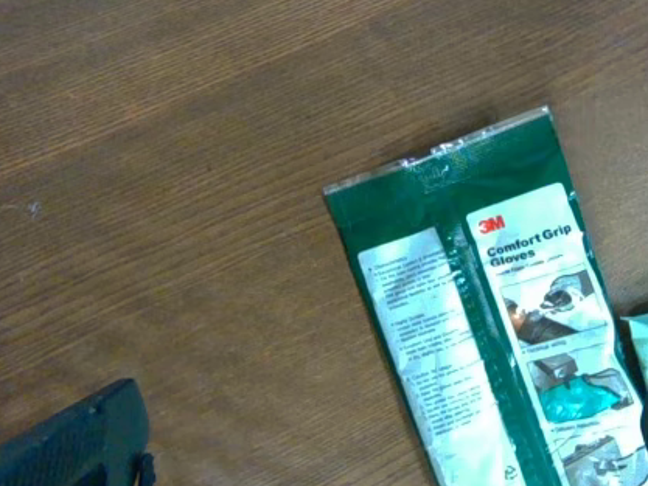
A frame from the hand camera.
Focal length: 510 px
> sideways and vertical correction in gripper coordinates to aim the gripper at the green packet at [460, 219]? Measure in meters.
The alignment correction needed for the green packet at [460, 219] in the end effector's frame is 0.038 meters right and 0.057 meters down.
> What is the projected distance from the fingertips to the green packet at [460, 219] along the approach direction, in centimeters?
20.3 centimeters ahead.
